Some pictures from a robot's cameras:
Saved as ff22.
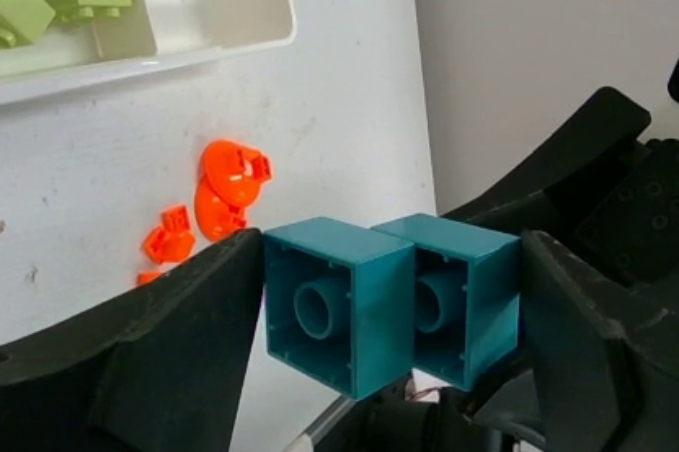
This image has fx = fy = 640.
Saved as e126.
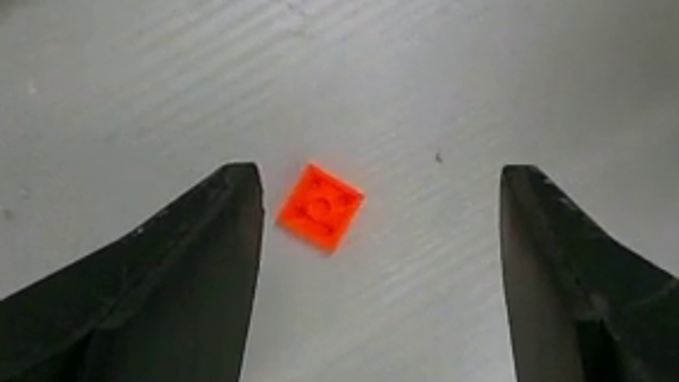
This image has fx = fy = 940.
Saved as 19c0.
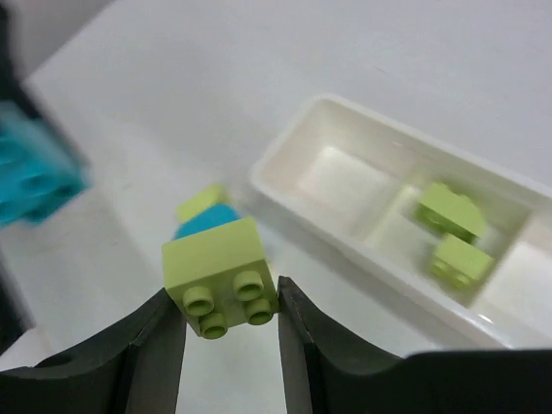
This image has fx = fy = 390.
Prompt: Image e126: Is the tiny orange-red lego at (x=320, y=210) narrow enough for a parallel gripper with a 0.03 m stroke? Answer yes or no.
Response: yes

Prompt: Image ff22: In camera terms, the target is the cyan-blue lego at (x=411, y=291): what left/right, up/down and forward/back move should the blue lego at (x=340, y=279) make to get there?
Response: right by 0.015 m, then down by 0.003 m, then forward by 0.006 m

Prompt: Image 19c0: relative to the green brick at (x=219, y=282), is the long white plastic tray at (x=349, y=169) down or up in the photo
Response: up

